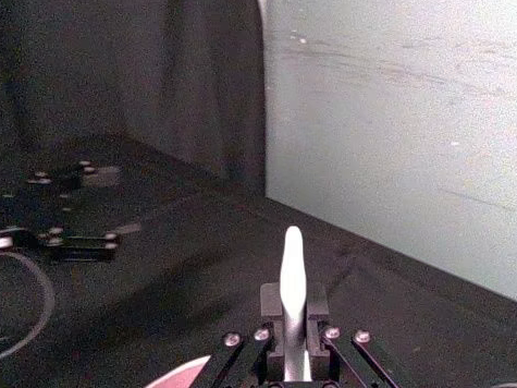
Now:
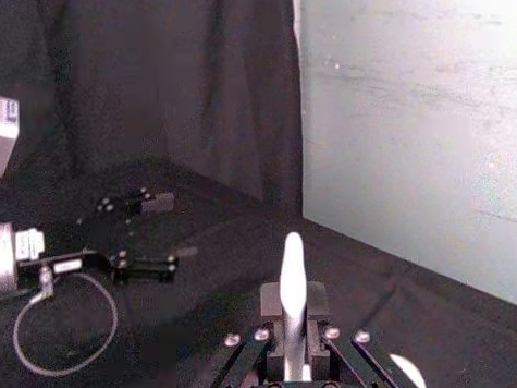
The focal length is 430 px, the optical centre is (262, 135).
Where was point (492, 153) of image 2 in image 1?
[455, 131]
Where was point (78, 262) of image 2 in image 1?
[5, 240]
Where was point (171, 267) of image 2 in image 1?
[112, 245]
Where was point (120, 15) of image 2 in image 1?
out of view
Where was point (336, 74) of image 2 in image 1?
[302, 49]
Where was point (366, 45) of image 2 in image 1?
[332, 19]
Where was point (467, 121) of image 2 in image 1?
[431, 99]
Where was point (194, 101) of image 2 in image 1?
[152, 74]
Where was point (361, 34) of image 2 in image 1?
[328, 7]
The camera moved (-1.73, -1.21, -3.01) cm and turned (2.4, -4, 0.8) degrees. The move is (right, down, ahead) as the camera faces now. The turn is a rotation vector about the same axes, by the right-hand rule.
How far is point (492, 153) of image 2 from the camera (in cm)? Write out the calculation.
Match in image 1: (455, 131)
Lens distortion: small
Without the rotation = (455, 131) rotated by (-2.4, 4, -0.8) degrees = (492, 146)
Shift in y = 146 - 153 = -7 px, too small to triangulate
Depth by eye ≈ 72.4 cm
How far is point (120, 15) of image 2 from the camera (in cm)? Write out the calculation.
Match in image 1: out of view, so can't triangulate
Depth by eye ≈ 79.2 cm
